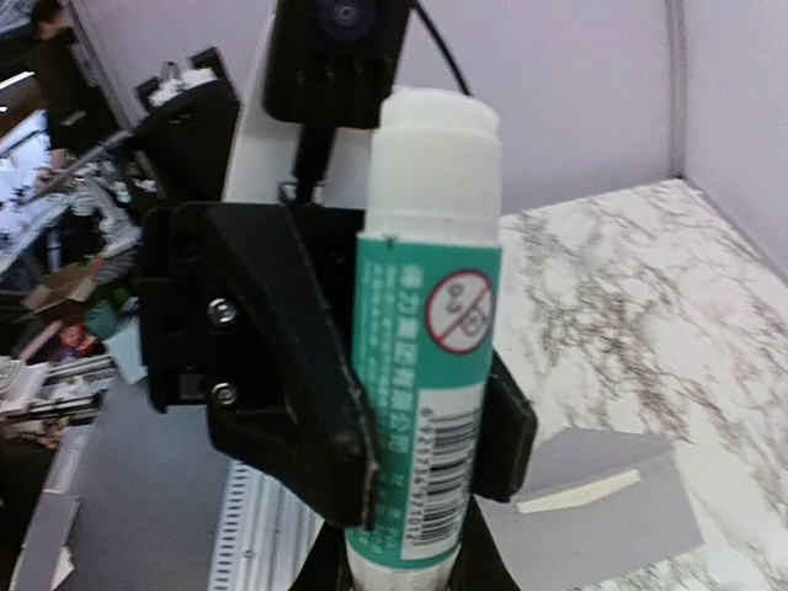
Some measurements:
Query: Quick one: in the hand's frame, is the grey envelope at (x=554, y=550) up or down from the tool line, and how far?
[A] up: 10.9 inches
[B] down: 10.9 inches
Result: [B] down: 10.9 inches
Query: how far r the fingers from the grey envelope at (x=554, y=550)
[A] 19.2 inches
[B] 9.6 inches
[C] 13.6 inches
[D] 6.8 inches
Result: [C] 13.6 inches
